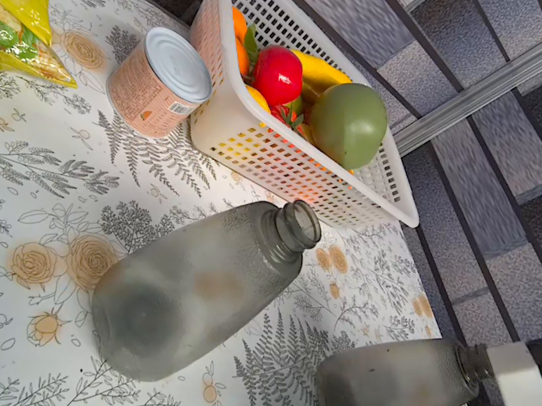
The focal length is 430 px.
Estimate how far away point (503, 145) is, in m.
0.825
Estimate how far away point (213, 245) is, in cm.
23.8
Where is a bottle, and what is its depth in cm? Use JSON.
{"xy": [192, 286], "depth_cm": 23.9}
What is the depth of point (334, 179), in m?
0.479
